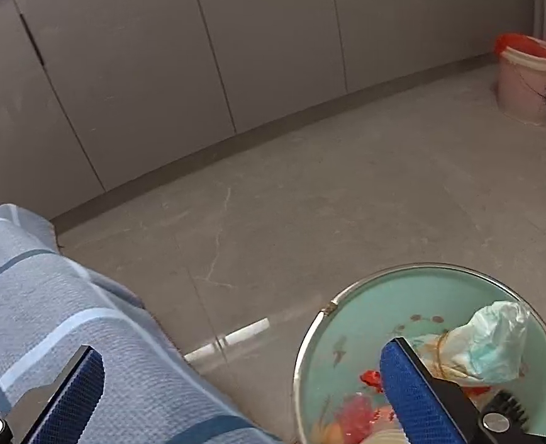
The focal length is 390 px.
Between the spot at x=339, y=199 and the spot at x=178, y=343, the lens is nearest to the spot at x=178, y=343.
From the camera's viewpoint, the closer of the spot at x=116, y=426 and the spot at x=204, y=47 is the spot at x=116, y=426.
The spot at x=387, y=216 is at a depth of 93.0 centimetres.
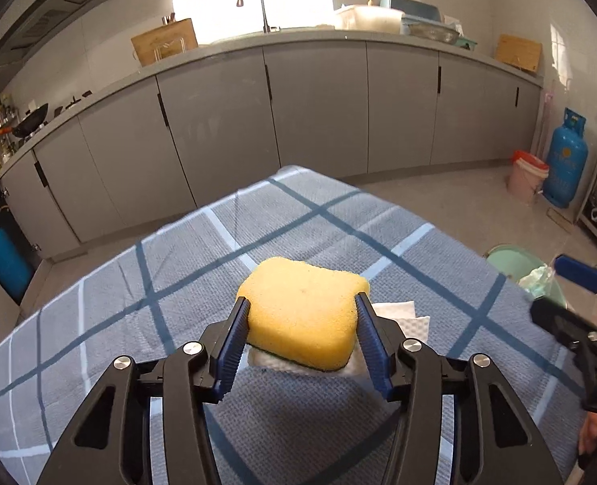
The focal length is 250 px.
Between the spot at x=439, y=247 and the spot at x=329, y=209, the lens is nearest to the spot at x=439, y=247.
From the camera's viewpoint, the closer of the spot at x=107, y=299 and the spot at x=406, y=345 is the spot at x=406, y=345.
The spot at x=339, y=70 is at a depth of 81.9 centimetres.
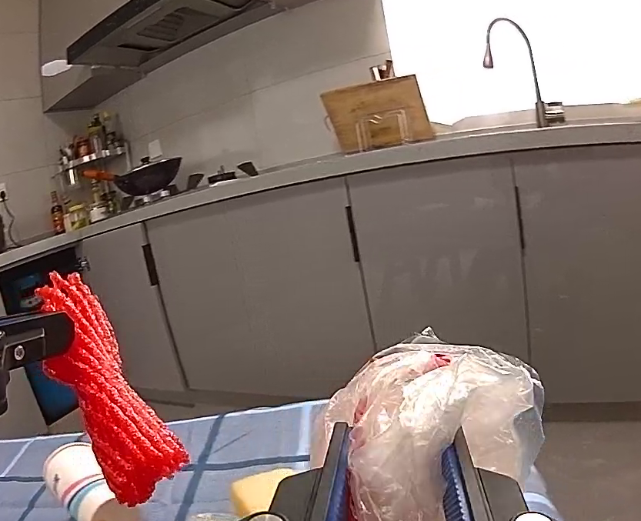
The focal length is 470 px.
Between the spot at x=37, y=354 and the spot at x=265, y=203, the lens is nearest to the spot at x=37, y=354.
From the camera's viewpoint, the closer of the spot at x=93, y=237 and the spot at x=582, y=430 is the spot at x=582, y=430.
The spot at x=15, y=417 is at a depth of 147.1 centimetres.
